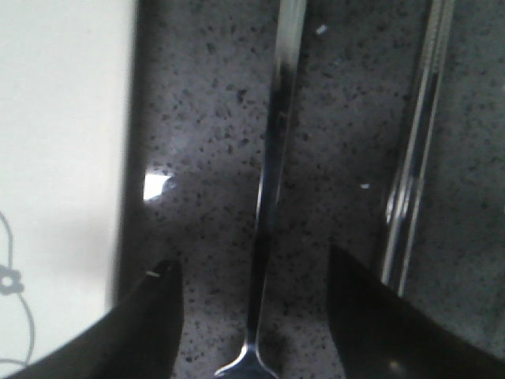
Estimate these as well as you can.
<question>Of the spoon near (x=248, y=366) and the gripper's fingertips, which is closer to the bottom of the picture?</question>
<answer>The spoon near (x=248, y=366)</answer>
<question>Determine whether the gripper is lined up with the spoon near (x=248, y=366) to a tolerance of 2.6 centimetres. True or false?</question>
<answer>False</answer>
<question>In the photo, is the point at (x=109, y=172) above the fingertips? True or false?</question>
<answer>True</answer>
